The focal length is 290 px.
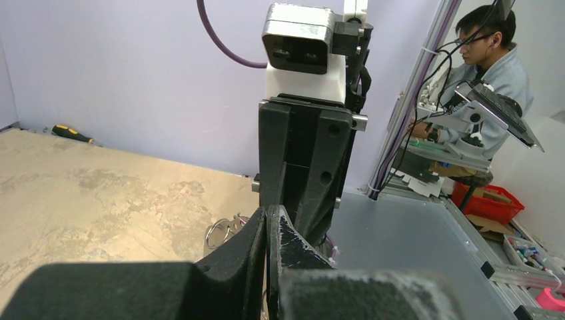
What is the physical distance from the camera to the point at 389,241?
0.680 metres

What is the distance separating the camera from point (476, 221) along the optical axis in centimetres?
233.4

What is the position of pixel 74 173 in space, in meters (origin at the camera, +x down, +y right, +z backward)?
(0.026, -0.487, -0.650)

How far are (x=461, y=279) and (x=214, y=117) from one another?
0.713m

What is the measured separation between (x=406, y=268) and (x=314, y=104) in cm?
54.2

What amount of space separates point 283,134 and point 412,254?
592mm

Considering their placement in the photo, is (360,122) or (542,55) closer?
(360,122)

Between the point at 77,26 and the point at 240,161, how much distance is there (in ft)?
1.719

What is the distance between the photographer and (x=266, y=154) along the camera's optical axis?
0.660 ft

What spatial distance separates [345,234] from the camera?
666mm

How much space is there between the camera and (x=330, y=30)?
166 millimetres

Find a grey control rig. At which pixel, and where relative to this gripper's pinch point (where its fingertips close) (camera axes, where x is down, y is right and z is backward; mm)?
(486, 110), offset (-132, 422, -439)

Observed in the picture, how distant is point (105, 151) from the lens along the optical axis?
2.482 ft

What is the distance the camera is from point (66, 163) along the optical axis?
2.220ft

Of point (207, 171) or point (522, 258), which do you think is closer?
point (207, 171)

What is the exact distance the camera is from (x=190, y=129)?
80.6 centimetres

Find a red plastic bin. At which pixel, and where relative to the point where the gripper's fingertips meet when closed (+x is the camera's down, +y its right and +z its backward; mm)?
(489,203), offset (317, 1686, -2200)

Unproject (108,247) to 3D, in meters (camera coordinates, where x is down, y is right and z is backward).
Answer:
(0.148, -0.312, -0.497)
